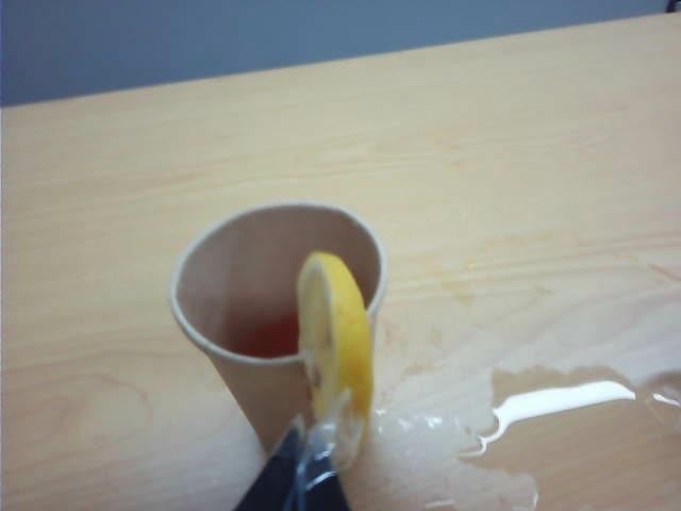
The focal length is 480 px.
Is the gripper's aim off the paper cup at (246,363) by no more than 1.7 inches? Yes
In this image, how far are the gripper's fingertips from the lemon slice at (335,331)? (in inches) Right now, the lemon slice at (335,331) is 1.1 inches from the gripper tips.
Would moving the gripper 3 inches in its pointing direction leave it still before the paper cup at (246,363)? No
